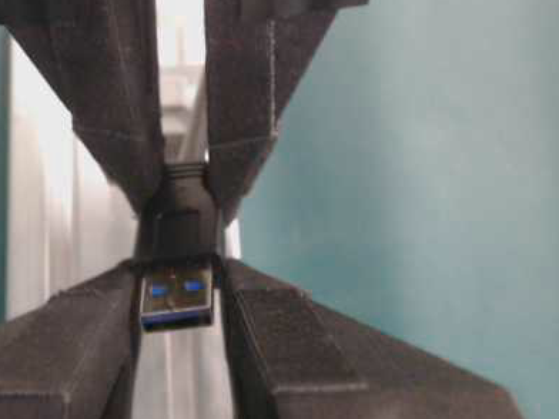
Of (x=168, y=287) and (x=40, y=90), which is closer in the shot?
(x=168, y=287)

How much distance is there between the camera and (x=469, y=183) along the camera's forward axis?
0.263m

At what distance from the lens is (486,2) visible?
0.936 ft

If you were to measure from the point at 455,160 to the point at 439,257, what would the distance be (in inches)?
1.18

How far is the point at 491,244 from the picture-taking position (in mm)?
256

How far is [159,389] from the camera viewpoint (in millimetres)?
221

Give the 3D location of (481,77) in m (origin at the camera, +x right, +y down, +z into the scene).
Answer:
(0.059, -0.039, 0.275)

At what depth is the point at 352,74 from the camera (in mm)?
275

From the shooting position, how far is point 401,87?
274 millimetres

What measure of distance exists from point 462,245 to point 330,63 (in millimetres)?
68

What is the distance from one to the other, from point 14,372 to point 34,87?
0.177 metres

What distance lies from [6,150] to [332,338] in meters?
0.186

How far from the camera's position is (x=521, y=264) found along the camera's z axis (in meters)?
0.254

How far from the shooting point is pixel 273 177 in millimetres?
262

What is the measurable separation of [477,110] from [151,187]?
13.6cm

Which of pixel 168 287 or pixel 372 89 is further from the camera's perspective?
pixel 372 89

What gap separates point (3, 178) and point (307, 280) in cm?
9.3

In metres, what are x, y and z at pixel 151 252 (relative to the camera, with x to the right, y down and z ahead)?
(-0.022, 0.008, 0.159)

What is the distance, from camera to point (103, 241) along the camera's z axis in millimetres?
244

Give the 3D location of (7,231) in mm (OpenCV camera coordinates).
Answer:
(-75, 6, 246)

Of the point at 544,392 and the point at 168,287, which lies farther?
the point at 544,392
